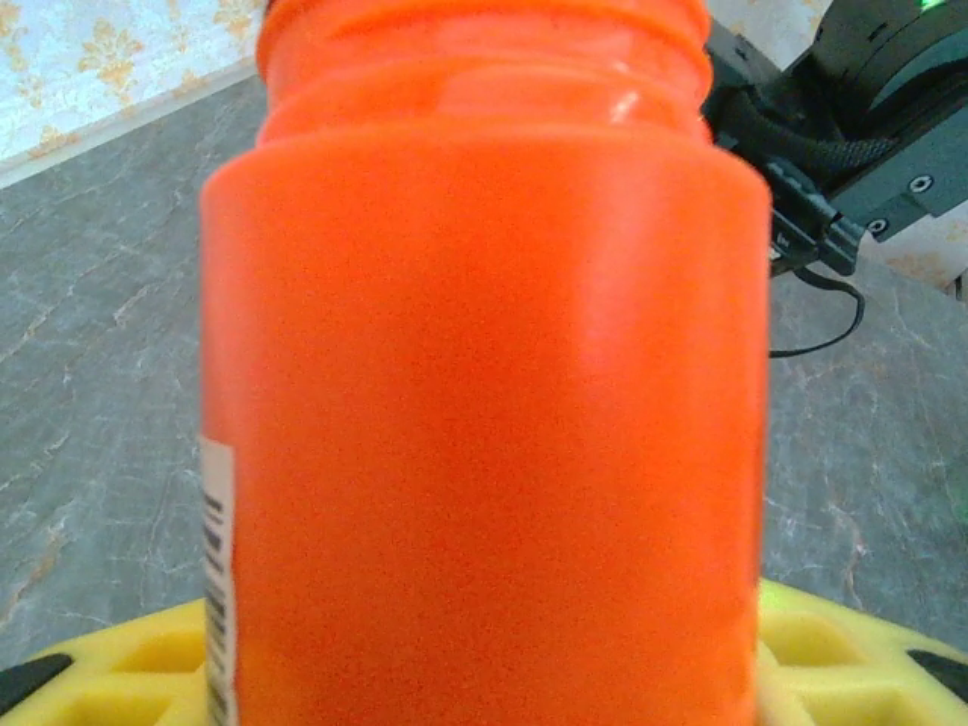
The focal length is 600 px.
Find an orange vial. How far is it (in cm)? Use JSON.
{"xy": [486, 245], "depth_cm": 4.4}
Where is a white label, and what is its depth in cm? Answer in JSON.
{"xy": [217, 454], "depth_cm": 5.5}
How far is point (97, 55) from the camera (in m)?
0.48
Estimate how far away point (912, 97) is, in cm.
18.0
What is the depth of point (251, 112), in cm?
54.1
